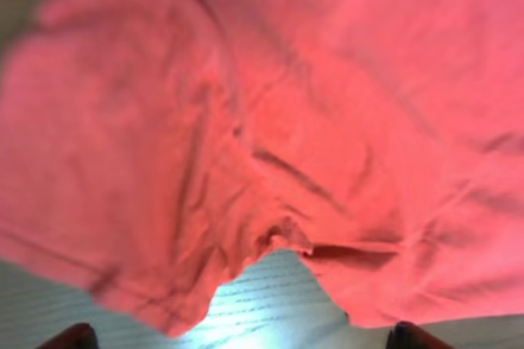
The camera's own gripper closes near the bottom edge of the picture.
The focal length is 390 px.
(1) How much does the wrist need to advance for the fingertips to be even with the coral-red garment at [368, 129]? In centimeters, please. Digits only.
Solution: 19.9
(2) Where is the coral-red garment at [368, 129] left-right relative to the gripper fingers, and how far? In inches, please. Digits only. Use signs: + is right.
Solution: +3.5
